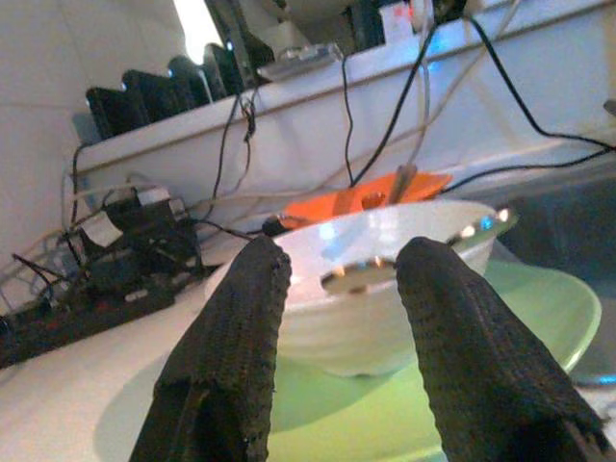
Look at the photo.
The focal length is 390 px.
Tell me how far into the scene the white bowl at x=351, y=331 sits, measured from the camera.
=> approx. 6.2 inches
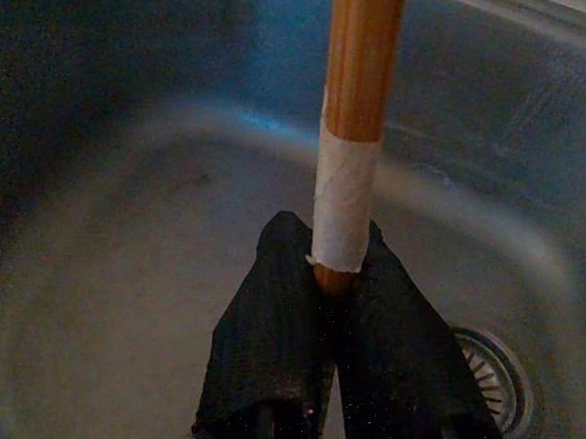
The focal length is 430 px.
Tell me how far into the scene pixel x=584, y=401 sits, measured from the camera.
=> approx. 11.6 inches
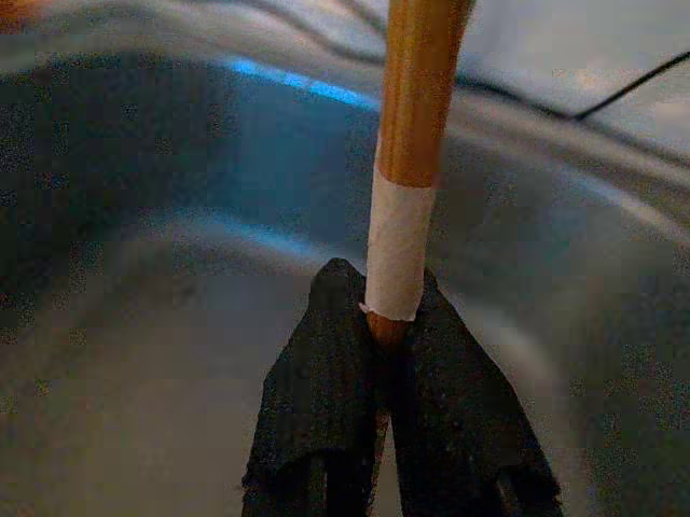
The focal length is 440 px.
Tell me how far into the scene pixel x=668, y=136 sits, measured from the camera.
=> approx. 15.0 inches
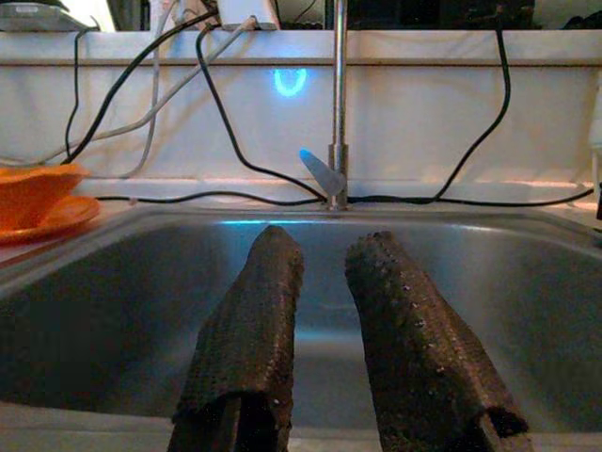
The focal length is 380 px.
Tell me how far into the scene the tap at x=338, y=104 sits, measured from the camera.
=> approx. 18.4 inches
